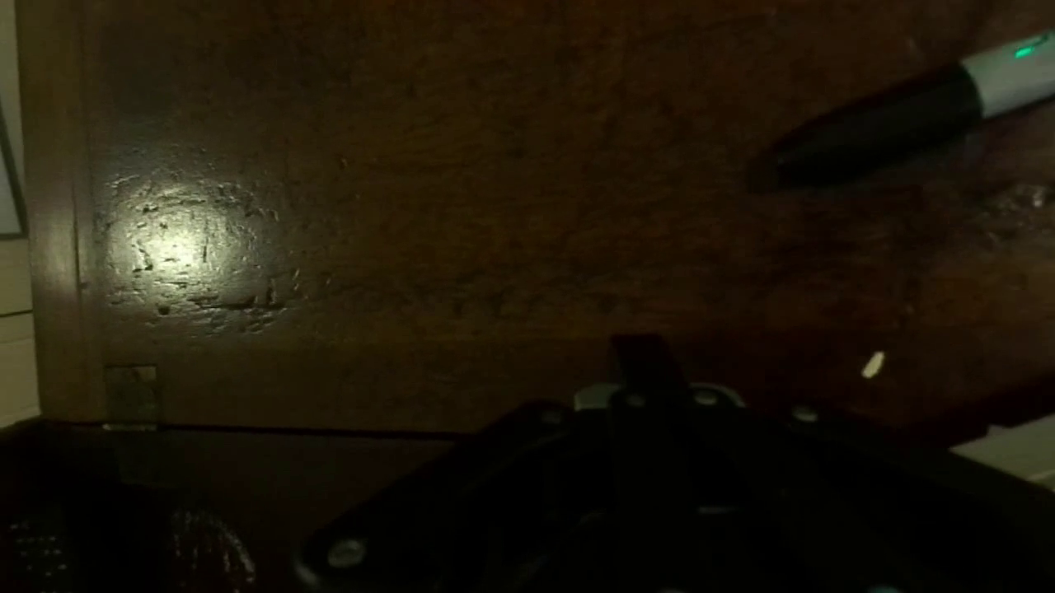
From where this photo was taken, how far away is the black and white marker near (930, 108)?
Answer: About 6.4 inches
